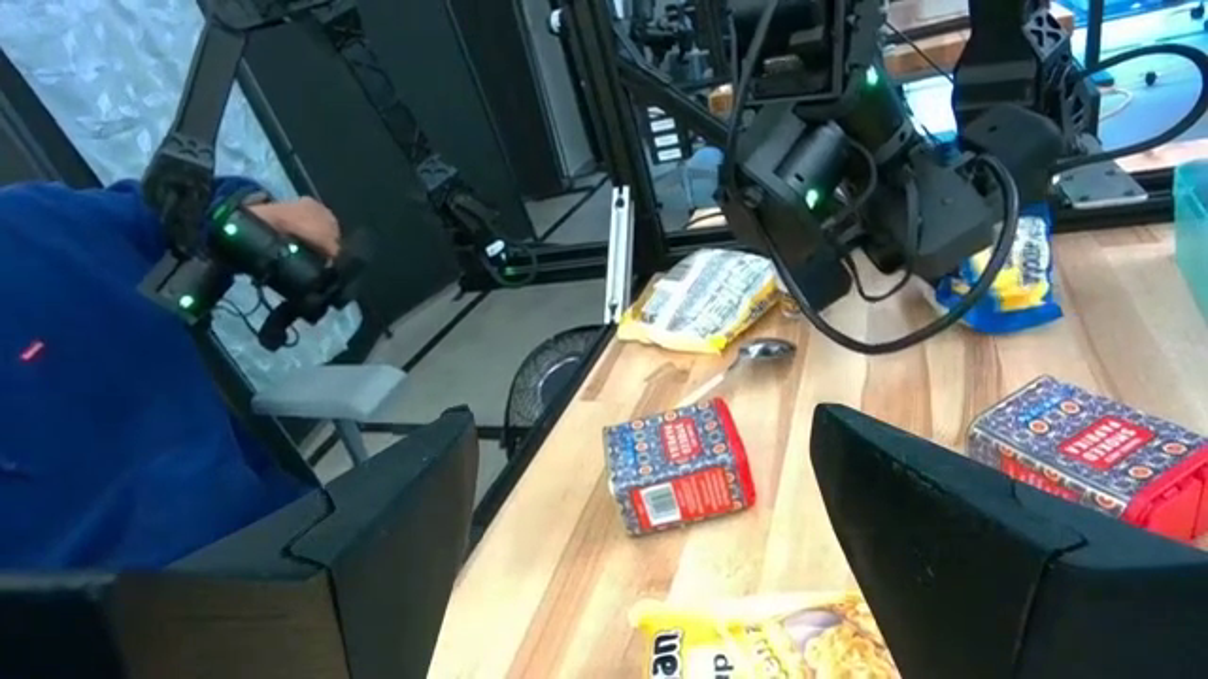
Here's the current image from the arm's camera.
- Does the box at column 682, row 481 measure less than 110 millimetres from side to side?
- yes
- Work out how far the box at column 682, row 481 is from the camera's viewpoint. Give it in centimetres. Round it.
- about 35 centimetres
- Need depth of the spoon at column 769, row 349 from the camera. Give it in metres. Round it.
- about 0.49 metres
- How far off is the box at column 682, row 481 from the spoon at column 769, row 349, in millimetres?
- about 181 millimetres
